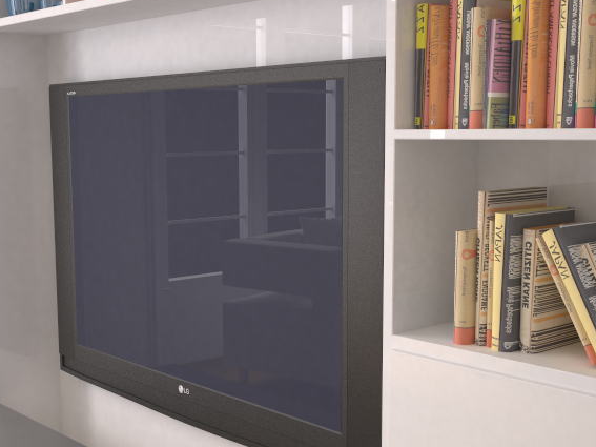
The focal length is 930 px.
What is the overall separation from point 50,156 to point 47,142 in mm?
54

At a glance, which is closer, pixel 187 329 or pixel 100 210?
pixel 187 329

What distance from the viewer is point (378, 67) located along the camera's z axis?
7.24ft

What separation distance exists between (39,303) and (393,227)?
2062 millimetres

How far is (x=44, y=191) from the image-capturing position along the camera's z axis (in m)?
3.57

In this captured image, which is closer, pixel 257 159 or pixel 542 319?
pixel 542 319

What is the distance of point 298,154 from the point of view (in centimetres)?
243

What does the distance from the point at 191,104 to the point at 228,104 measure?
0.17 metres

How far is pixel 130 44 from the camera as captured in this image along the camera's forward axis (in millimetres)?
3116

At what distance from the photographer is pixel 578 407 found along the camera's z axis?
163cm

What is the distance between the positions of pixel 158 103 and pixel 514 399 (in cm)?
159

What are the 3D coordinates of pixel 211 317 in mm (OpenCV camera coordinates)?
(-257, 279, 2759)

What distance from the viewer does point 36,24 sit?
124 inches

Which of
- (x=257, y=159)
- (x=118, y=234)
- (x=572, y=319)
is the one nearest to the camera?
(x=572, y=319)

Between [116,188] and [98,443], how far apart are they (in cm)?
103

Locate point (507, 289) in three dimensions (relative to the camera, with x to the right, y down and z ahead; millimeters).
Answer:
(400, 127, 1797)

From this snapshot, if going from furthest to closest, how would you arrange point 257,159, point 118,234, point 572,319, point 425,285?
point 118,234 > point 257,159 > point 425,285 > point 572,319

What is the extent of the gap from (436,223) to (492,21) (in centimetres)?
47

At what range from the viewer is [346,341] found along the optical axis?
7.70ft

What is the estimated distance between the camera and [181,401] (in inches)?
115

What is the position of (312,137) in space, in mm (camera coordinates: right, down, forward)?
(37, -219, 2388)

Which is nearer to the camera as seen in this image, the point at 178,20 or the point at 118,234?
the point at 178,20

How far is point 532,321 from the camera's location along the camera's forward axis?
5.88 feet
